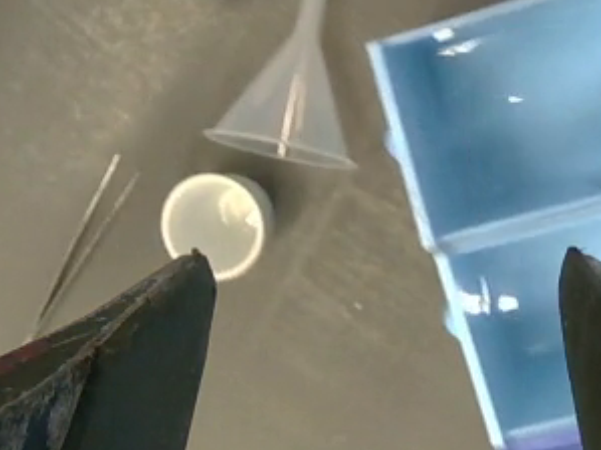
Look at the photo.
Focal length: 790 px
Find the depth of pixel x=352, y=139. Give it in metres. About 0.35 m
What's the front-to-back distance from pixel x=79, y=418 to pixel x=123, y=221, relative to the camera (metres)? About 0.30 m
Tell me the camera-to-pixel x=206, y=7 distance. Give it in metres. About 0.36 m
